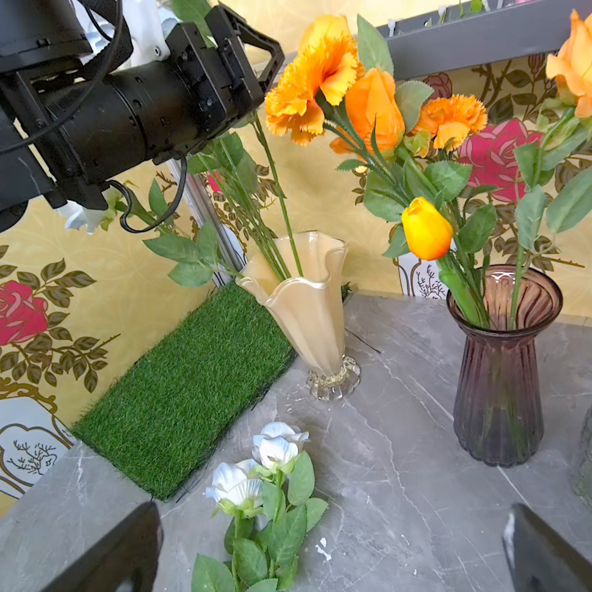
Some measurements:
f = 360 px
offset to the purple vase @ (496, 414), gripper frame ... 0.18m to the right, 0.16m down, 0.23m forward
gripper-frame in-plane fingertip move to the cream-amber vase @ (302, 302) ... 0.03m to the left, 0.09m down
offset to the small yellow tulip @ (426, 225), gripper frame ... 0.07m to the right, 0.03m up, 0.19m forward
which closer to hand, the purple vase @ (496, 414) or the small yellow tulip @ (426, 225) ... the small yellow tulip
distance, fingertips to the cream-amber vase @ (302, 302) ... 0.35m
